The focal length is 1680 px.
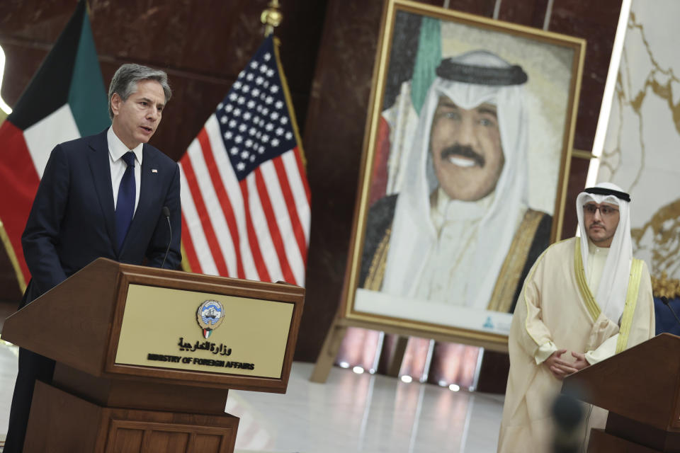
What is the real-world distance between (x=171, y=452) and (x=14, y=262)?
700cm

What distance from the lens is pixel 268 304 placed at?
14.3ft

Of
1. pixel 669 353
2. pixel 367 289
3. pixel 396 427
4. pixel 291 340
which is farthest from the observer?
pixel 367 289

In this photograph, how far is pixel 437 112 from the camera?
12.7 metres

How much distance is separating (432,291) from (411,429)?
7.68 feet

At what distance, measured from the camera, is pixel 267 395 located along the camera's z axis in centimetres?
1130

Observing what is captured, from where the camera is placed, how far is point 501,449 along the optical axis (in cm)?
781

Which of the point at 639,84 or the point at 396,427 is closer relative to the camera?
the point at 396,427

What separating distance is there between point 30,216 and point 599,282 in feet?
12.2

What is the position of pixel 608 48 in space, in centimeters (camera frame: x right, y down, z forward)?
(239, -159, 1495)

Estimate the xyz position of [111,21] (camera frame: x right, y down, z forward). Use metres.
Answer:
(-1.89, -1.70, 13.86)

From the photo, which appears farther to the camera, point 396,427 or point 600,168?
point 600,168

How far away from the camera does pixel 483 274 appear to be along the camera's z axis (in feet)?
41.7

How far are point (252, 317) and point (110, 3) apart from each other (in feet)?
32.3

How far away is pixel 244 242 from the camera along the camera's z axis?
12.5 m

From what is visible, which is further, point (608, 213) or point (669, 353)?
point (608, 213)

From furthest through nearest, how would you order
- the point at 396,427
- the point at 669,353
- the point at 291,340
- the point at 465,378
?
the point at 465,378
the point at 396,427
the point at 669,353
the point at 291,340

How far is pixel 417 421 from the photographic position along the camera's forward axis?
1104 cm

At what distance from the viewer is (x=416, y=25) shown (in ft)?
41.8

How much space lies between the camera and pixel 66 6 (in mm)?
13742

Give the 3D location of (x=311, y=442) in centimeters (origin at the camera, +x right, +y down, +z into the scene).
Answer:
(-15, 114, 881)

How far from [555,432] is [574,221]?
1037 cm

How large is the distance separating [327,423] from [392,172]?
320 centimetres
